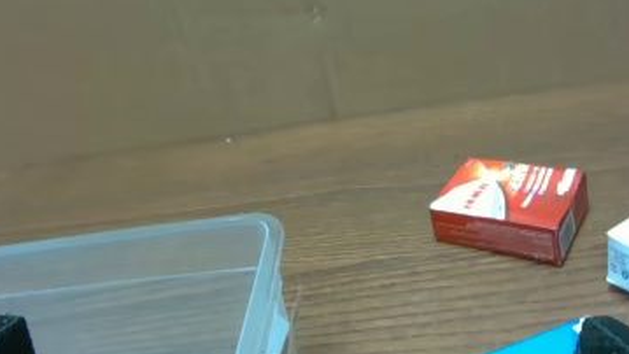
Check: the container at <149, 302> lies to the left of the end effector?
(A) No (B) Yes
B
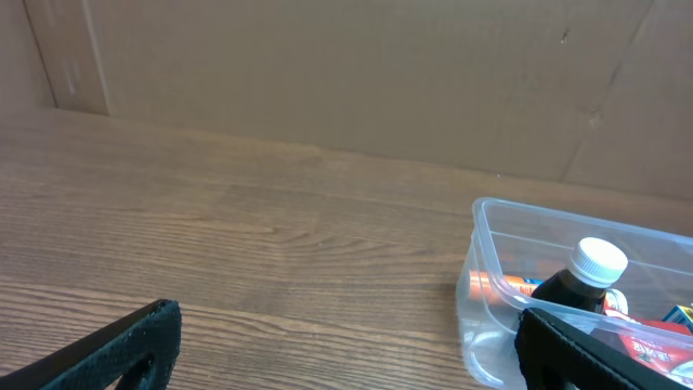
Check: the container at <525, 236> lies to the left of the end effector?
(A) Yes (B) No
B
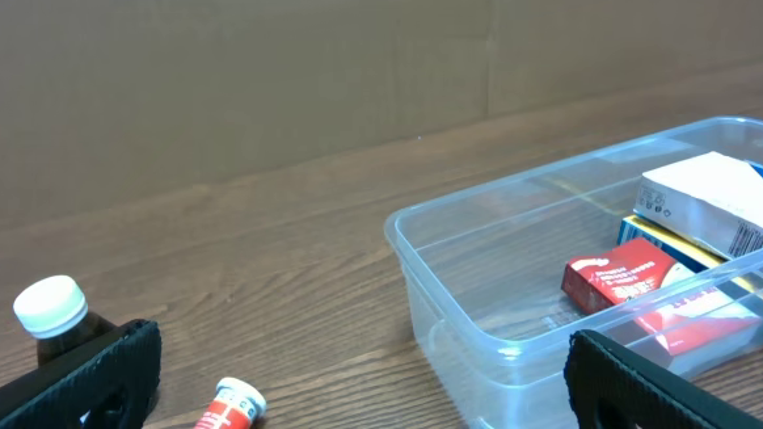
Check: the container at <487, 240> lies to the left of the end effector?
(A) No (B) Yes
A
